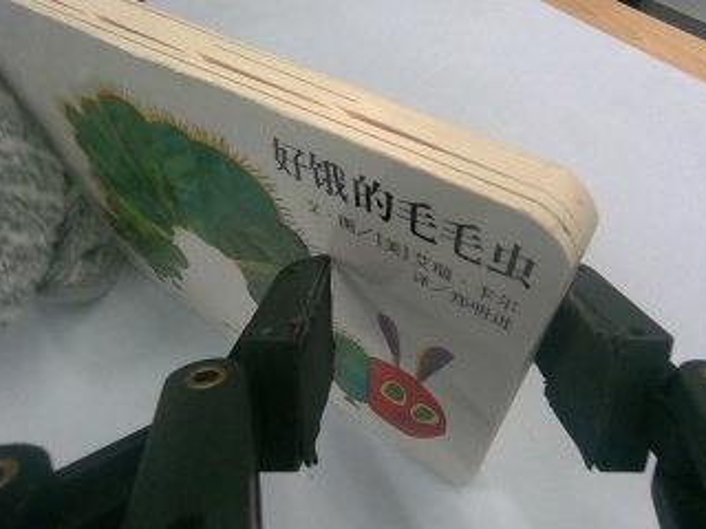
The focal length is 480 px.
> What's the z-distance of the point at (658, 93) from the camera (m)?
around 0.290 m
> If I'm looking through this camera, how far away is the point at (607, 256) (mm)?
around 213 mm
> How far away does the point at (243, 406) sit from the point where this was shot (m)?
around 0.062 m
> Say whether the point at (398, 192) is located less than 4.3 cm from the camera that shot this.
no
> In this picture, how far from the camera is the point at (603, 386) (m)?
around 0.069 m
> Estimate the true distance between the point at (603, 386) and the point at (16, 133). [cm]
around 19.3 cm
